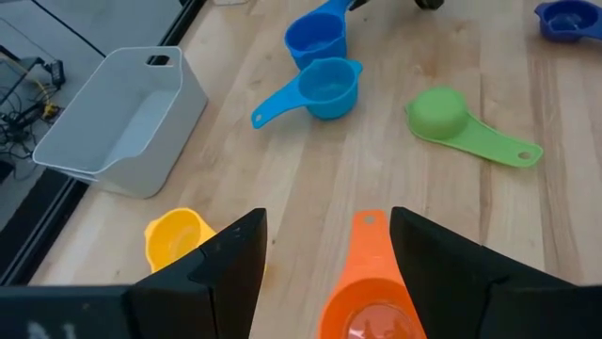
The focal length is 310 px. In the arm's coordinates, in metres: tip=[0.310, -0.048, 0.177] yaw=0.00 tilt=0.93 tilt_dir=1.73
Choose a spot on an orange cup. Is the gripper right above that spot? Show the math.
Orange cup: pixel (371, 306)
Going straight down, the gripper lands at: (360, 301)
Error right in the image ≈ 0.007 m
Error up in the image ≈ -0.001 m
Image right, in the arm's axes = (cos(yaw), sin(yaw)) = (cos(0.00), sin(0.00)) = (1.000, 0.000)
Image up, in the arm's axes = (-sin(yaw), cos(yaw)) = (0.000, 1.000)
Move = error right * image right + error up * image up = 0.007 * (1.000, 0.000) + (-0.001) * (0.000, 1.000) = (0.007, -0.001) m
Goal = tip + move = (0.310, -0.048) + (0.007, -0.001) = (0.317, -0.049) m
Distance to move = sqrt(0.007^2 + (-0.001)^2) = 0.007 m
Lined up (within 0.02 m)? 0.007 < 0.02, so yes
